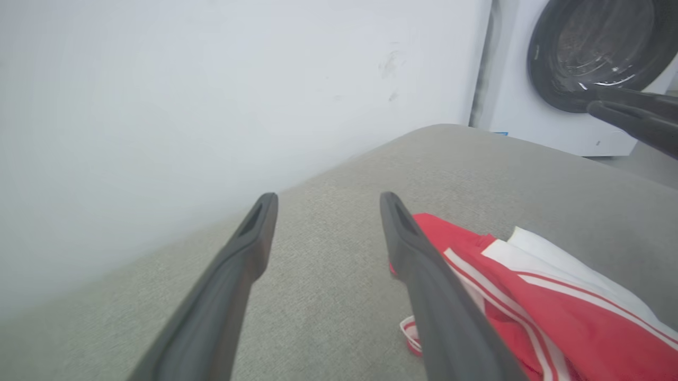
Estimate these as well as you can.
Q1. How far is the spot at (x=329, y=89) from me, looking through this camera?
A1. 62.8cm

Q2. i need the depth for the spot at (x=543, y=88)
A2. 105.4cm

Q3. What's the depth to the dark round door?
A3. 96.2cm

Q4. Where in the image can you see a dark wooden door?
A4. I don't see a dark wooden door.

